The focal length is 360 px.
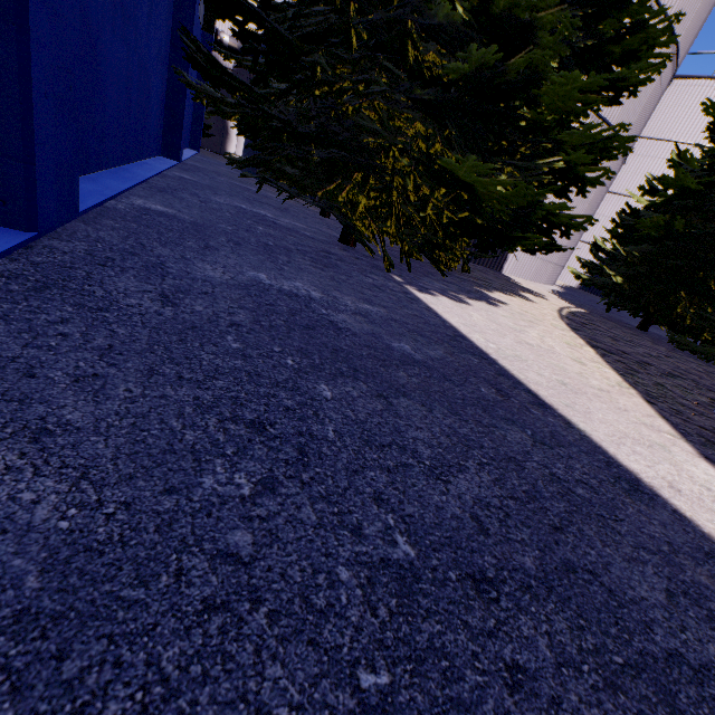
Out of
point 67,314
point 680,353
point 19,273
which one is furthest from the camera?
point 680,353

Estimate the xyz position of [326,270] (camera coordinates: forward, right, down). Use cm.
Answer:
(477, -41, -116)

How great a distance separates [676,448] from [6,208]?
5.61 meters

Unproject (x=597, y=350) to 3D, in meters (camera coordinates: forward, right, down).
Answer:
(6.12, 4.11, -0.12)

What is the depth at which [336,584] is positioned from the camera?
111 centimetres

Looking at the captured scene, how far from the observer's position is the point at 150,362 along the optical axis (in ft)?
5.88

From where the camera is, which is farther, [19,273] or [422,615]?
[19,273]

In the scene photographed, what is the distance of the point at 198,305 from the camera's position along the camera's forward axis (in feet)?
8.37

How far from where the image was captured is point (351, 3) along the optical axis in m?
4.84

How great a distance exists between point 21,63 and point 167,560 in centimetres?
305

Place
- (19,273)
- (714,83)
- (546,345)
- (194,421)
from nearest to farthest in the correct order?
(194,421) → (19,273) → (546,345) → (714,83)

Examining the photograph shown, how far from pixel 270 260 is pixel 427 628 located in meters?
3.97

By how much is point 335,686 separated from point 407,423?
1.30m

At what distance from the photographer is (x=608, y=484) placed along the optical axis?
2211mm

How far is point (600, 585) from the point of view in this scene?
1461mm

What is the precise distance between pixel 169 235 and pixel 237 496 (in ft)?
11.6

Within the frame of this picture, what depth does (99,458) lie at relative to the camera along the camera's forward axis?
1.23 m

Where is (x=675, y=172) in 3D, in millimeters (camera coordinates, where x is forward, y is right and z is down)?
(9758, 8675, -5047)

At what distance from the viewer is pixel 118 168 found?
20.7ft

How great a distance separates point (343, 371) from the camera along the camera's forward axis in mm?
2385

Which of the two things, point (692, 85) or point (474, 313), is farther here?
point (692, 85)

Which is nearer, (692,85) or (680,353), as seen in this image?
(680,353)

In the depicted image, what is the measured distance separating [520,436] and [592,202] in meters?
17.2
